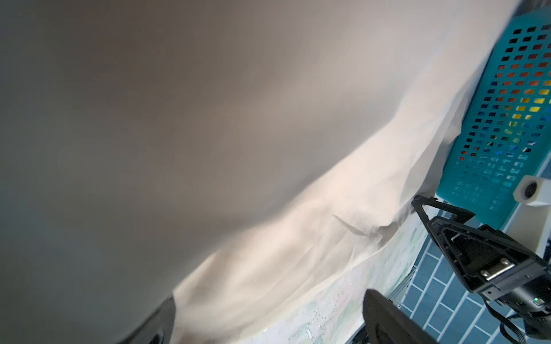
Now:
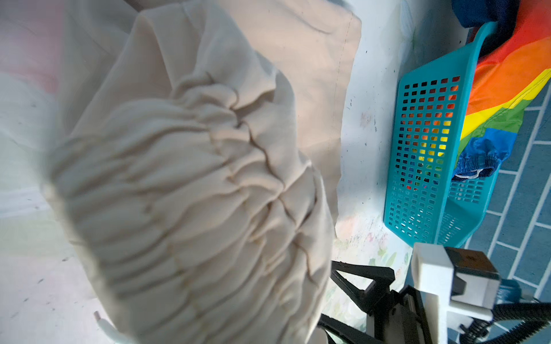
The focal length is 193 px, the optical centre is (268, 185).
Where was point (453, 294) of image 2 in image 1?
out of view
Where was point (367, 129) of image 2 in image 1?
[469, 81]
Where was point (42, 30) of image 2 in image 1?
out of view
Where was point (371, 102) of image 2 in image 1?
[484, 47]
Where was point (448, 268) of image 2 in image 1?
out of view
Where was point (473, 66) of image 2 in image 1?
out of view
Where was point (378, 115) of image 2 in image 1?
[479, 68]
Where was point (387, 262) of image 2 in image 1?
[417, 236]
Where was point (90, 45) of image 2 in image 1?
out of view
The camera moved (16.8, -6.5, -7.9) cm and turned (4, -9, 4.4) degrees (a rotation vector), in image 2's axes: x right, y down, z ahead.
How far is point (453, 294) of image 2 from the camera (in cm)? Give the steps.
In image 1: out of view, so can't triangulate
Depth ≈ 14.6 cm
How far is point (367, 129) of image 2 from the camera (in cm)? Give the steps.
In image 1: (469, 81)
Lens distortion: small, but non-square pixels can throw off triangulation
Depth ≈ 33.7 cm
